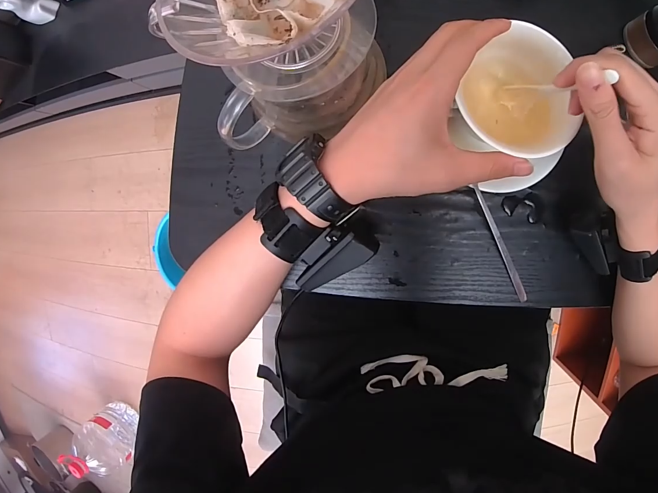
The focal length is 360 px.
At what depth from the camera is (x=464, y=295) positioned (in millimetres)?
305

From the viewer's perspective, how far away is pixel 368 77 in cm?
24.2

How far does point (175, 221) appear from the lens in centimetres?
33.7

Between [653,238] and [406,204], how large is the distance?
0.213 m

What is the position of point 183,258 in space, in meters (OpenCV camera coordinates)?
(-0.148, 0.014, 0.342)

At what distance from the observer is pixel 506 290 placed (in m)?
0.299

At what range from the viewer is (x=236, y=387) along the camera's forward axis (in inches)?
45.01

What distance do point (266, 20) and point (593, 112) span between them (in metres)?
0.188

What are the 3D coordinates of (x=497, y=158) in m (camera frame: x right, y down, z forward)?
(0.108, -0.056, 0.207)

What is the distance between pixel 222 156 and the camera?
0.317 meters

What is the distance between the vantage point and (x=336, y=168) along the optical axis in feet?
0.733

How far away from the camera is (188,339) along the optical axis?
11.19 inches

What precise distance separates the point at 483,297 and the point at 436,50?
21.7 centimetres

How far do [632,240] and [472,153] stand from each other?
5.50 inches

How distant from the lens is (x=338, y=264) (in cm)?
27.6

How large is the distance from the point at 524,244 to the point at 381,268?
13.5 centimetres

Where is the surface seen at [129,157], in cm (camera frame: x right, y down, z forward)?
(-67.5, -28.1, 103.6)
